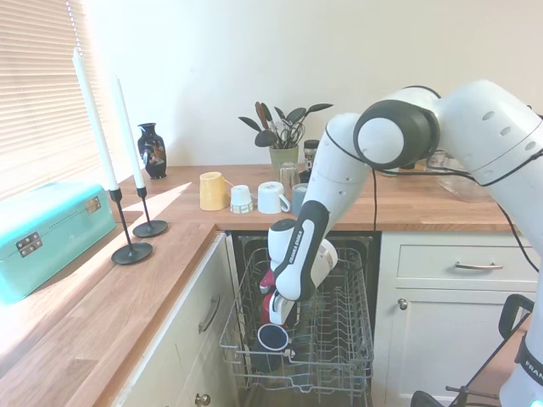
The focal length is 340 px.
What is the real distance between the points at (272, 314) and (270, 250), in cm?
16.4
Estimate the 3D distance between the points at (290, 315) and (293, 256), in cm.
30.2
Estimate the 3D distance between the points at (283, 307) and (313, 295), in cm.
16.8
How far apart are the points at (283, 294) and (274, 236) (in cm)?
16.4
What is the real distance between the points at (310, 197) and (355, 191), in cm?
9.1
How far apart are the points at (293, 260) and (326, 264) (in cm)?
9.6
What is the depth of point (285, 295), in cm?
86.9
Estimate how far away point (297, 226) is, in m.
0.82
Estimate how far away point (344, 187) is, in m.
0.65
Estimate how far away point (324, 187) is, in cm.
66.0
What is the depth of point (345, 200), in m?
0.66
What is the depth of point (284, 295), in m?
0.86
